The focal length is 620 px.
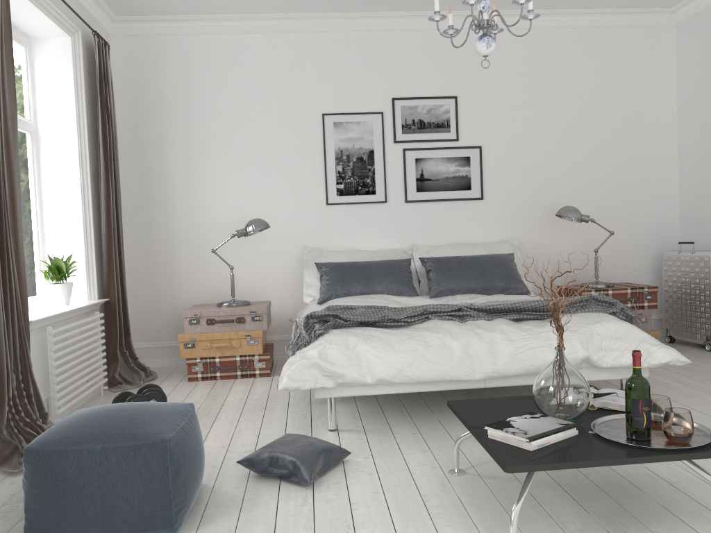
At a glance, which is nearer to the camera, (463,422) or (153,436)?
(153,436)

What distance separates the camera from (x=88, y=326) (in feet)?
13.6

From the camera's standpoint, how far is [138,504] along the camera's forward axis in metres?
2.15

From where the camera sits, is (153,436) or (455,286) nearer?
(153,436)

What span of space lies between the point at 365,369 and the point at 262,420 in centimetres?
81

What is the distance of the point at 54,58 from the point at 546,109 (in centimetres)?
411

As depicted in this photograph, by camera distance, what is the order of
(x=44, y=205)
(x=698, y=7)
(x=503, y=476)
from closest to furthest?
(x=503, y=476) < (x=44, y=205) < (x=698, y=7)

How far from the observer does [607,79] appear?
5.67 meters

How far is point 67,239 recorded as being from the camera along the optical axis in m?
4.54

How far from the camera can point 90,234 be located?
15.1ft

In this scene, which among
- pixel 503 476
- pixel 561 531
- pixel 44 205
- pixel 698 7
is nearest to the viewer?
pixel 561 531

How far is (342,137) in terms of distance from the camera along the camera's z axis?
5.49 m

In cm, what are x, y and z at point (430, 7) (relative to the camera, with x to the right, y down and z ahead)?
(65, -225, 533)

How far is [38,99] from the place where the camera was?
4487 mm

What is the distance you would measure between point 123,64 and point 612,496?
496 cm

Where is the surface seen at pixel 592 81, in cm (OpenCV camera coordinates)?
(218, -170, 566)

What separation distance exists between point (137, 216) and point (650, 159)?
185 inches

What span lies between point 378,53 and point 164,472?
170 inches

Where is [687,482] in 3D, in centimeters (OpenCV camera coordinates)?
(135, 88, 249)

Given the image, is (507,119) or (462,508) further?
(507,119)

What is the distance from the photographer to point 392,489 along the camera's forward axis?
256 cm

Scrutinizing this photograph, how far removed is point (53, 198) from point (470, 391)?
329 centimetres

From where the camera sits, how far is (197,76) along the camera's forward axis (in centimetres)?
538
